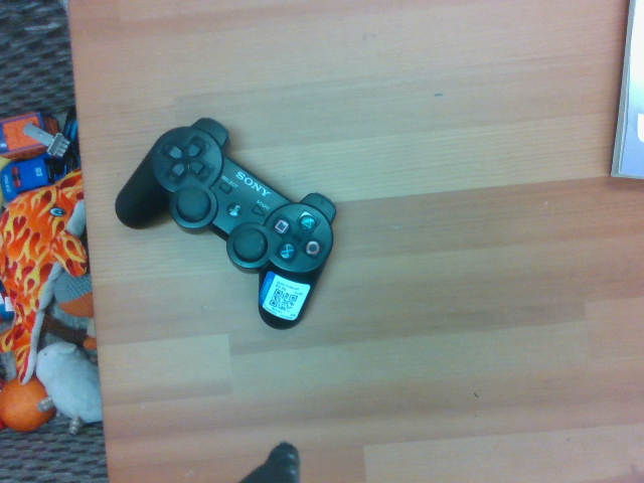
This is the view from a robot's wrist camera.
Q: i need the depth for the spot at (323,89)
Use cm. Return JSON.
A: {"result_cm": 44.2}
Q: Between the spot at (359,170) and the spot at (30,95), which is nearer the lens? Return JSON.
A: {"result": "spot at (359,170)"}
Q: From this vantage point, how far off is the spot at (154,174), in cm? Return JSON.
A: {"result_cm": 39.9}
